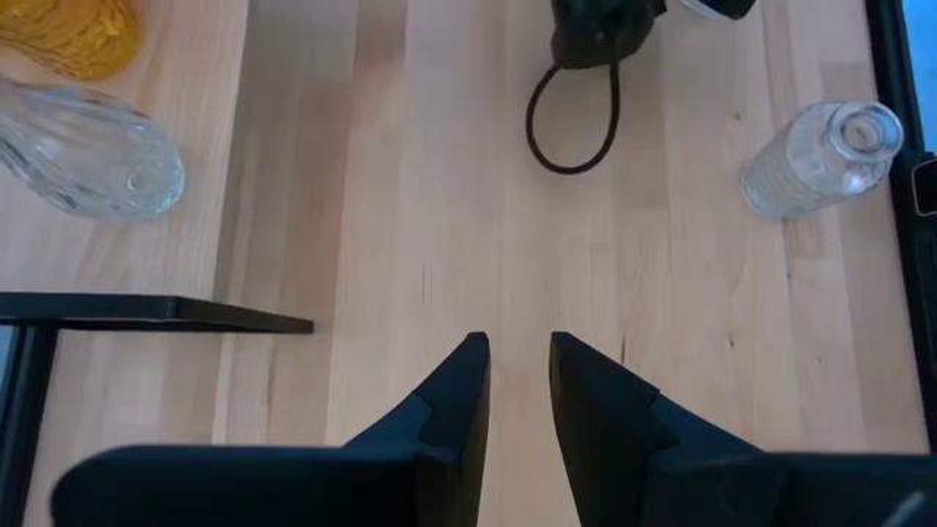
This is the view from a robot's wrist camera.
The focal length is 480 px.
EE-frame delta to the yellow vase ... Left by 0.220 metres, up by 0.086 metres, forward by 0.177 metres.
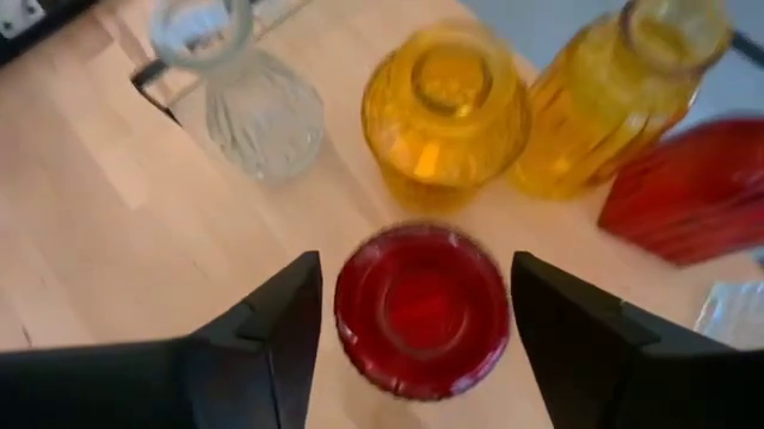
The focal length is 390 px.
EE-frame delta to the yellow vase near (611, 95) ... Right by 0.078 metres, up by 0.046 metres, forward by 0.057 metres.
